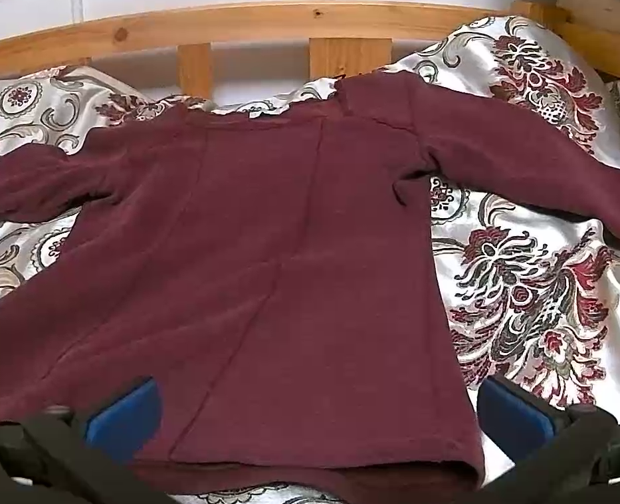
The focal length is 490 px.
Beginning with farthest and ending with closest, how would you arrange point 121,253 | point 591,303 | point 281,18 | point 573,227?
point 281,18 → point 121,253 → point 573,227 → point 591,303

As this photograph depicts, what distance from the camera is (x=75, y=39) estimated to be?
2.058 ft

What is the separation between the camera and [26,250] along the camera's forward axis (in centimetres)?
42.6

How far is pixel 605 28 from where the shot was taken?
1.751 ft

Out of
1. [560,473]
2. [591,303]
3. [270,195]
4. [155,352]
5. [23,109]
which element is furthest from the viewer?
[23,109]

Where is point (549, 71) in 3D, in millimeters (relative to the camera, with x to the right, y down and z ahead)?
(270, -206, 489)

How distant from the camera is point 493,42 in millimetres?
525

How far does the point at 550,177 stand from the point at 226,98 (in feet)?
1.623

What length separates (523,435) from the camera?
95mm

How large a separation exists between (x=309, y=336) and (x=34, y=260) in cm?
27.9

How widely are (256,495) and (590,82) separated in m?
0.550

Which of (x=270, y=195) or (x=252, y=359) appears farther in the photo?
(x=270, y=195)

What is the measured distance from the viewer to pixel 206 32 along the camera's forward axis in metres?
0.640

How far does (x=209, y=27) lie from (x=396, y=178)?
375 mm

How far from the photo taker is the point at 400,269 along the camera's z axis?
376 mm

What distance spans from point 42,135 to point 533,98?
23.25 inches

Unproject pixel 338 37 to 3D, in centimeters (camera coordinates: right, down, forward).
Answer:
(3.9, -30.3, 65.5)

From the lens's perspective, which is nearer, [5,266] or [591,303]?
[591,303]

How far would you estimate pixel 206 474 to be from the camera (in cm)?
23.2

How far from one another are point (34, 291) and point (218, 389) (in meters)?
0.179

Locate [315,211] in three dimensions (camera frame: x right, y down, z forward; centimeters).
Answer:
(0.5, -3.6, 44.6)

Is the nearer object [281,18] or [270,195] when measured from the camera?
[270,195]

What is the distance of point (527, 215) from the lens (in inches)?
15.28
